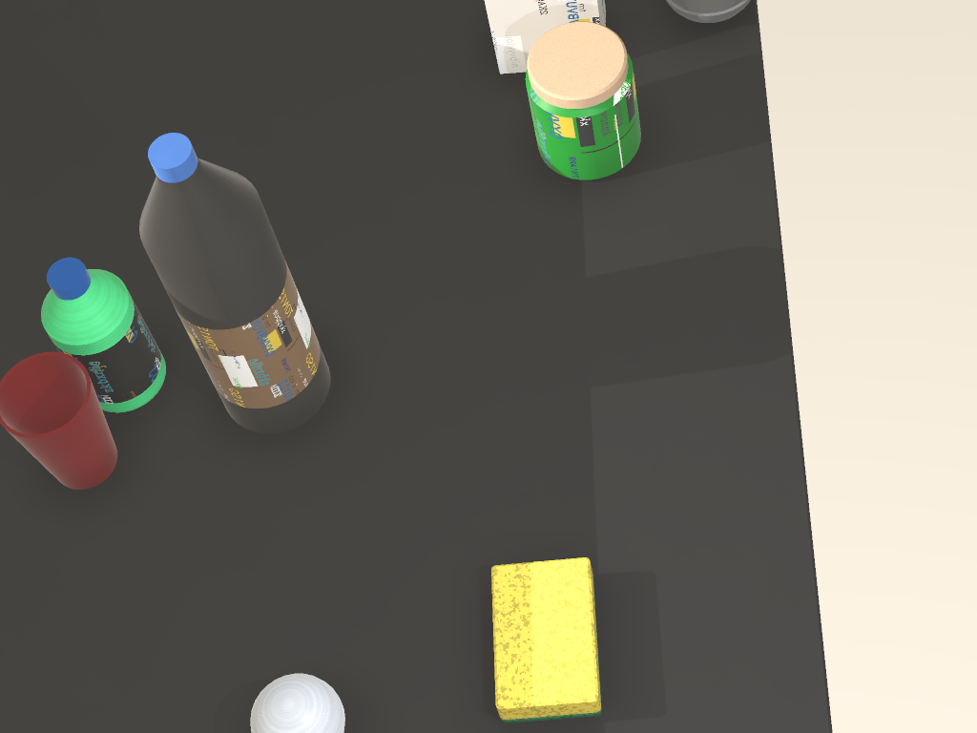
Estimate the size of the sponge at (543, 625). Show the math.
Real size: about 11.5 cm
Opposite edges: (539, 561), (549, 719)
Apparent size = sqrt((549 - 539)^2 + (719 - 561)^2) = 158 px
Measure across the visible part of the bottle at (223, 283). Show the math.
Real size: about 8.6 cm
Opposite edges: (173, 304), (284, 258)
Apparent size = sqrt((284 - 173)^2 + (304 - 258)^2) = 120 px
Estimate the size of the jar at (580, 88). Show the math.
Real size: about 13.0 cm
Opposite edges: (571, 22), (594, 179)
Apparent size = sqrt((594 - 571)^2 + (179 - 22)^2) = 159 px
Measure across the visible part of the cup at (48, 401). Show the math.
Real size: about 11.4 cm
Opposite edges: (13, 366), (114, 466)
Apparent size = sqrt((114 - 13)^2 + (466 - 366)^2) = 142 px
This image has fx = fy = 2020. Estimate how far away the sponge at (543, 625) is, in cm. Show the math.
Depth = focal length * real size / apparent size = 2020 * 11.5 / 158 = 147.0 cm
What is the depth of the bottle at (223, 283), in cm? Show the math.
Depth = focal length * real size / apparent size = 2020 * 8.6 / 120 = 144.8 cm
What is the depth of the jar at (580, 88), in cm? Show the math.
Depth = focal length * real size / apparent size = 2020 * 13.0 / 159 = 165.2 cm
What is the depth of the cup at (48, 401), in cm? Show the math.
Depth = focal length * real size / apparent size = 2020 * 11.4 / 142 = 162.2 cm
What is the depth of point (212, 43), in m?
1.805
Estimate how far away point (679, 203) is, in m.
1.644
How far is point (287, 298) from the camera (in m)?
1.477
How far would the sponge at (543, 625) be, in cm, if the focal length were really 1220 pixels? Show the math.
Depth = focal length * real size / apparent size = 1220 * 11.5 / 158 = 88.8 cm
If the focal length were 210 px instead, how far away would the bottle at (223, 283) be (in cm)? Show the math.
Depth = focal length * real size / apparent size = 210 * 8.6 / 120 = 15.1 cm
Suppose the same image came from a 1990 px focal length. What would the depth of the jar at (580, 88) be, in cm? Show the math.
Depth = focal length * real size / apparent size = 1990 * 13.0 / 159 = 162.7 cm
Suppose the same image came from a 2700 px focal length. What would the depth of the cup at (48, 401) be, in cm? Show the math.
Depth = focal length * real size / apparent size = 2700 * 11.4 / 142 = 216.8 cm
